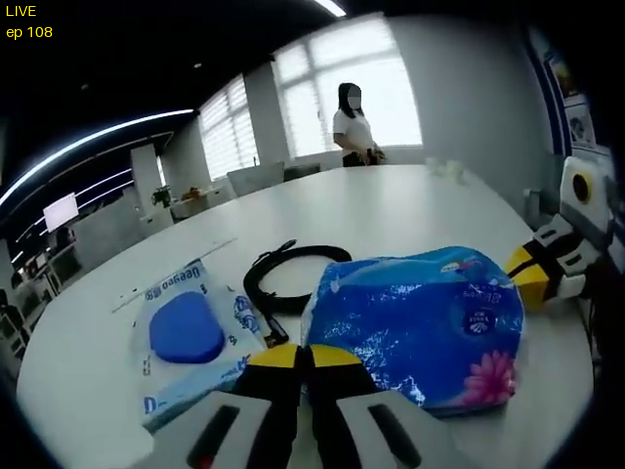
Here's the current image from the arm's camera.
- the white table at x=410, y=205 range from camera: 394 millimeters
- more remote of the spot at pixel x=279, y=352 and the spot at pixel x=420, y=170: the spot at pixel x=420, y=170
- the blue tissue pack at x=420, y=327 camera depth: 94 millimeters
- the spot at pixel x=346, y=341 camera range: 100 millimeters
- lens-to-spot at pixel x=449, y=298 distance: 97 millimeters
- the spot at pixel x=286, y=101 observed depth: 2172 millimeters
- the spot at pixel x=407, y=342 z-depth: 92 millimeters
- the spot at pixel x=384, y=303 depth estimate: 102 millimeters
